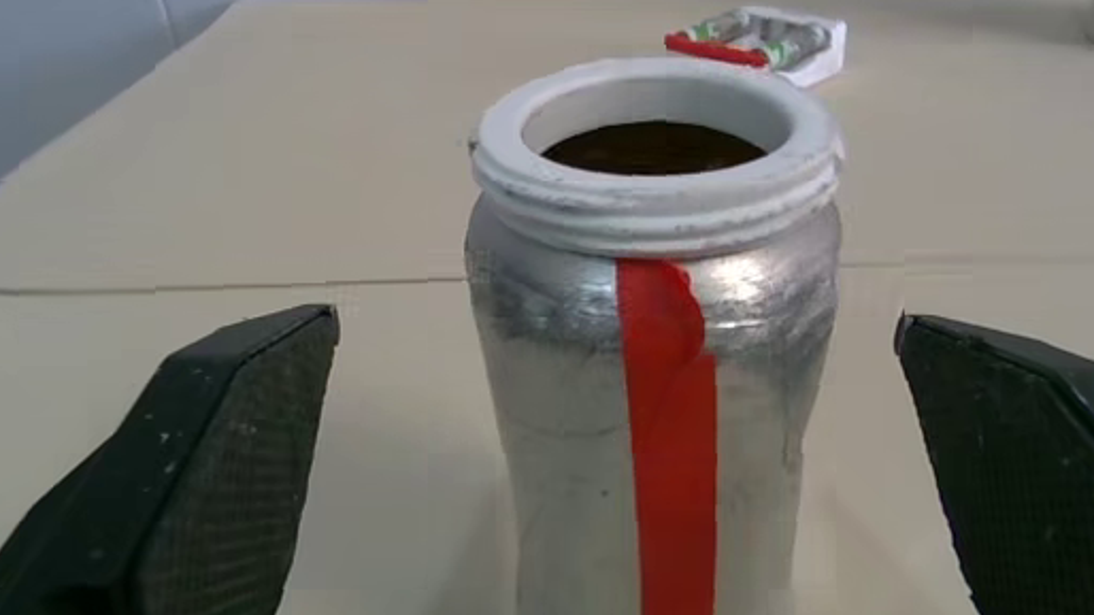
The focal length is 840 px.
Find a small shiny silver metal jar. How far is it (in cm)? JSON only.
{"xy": [671, 303], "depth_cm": 8.4}
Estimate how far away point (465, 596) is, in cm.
15.3
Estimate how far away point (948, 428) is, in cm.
8.9
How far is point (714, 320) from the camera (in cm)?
8.5
